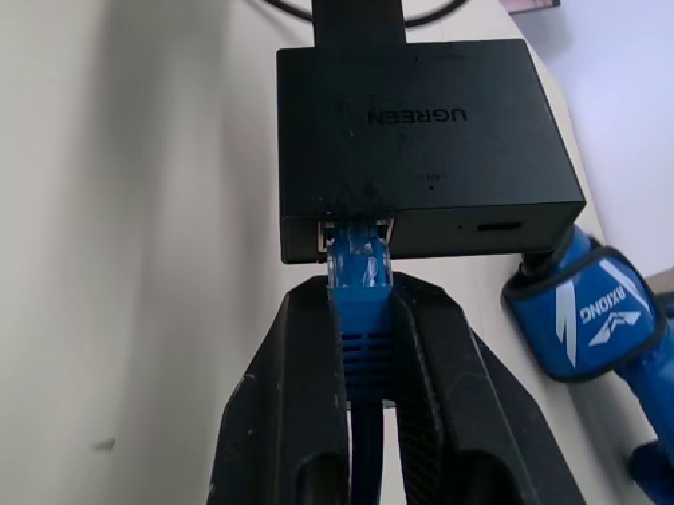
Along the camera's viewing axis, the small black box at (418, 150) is 11 centimeters out.
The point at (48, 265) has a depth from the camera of 14 centimeters.
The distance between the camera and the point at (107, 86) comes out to 17 centimeters.
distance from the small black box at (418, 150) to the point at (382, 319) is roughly 4 centimeters
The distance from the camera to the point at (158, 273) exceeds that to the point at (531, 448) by 10 centimeters.
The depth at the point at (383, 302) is 9 centimeters.
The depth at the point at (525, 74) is 12 centimeters.
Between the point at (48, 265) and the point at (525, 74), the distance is 13 centimeters.
